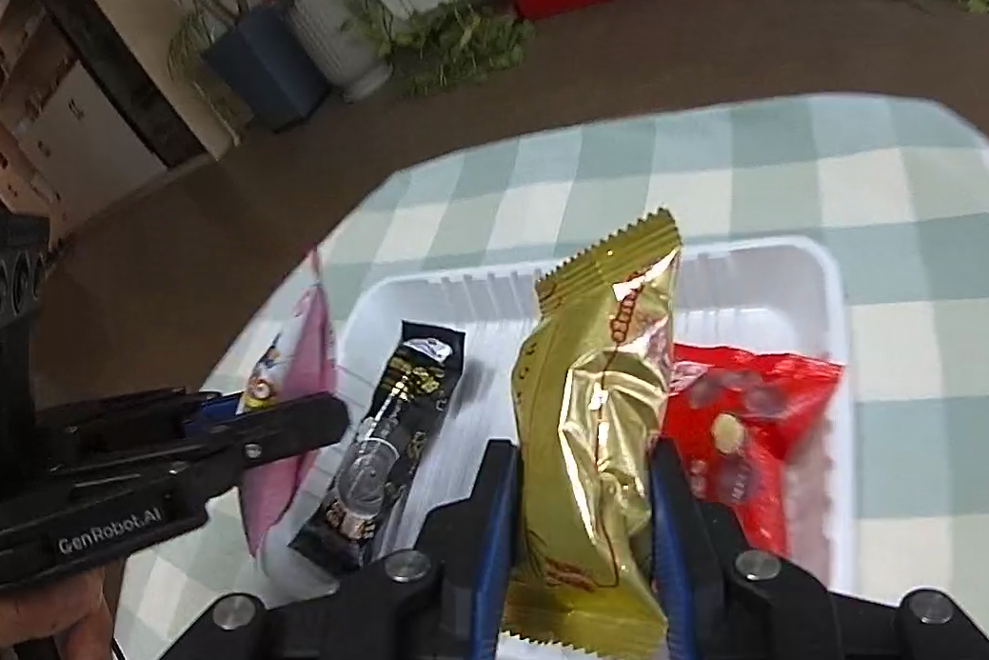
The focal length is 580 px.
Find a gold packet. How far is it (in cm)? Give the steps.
Position in the image: (596, 410)
Edge pixels: (516, 432), (659, 437)
Span in the image = √((659 − 516)² + (437 − 432)²) = 143 px
Actual span ≈ 2.7 cm
Distance from the camera = focal length × actual span ÷ span in the image = 580 × 2.7 ÷ 143 = 11.0 cm
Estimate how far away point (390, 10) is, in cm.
179.4
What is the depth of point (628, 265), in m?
0.12
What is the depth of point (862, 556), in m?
0.19
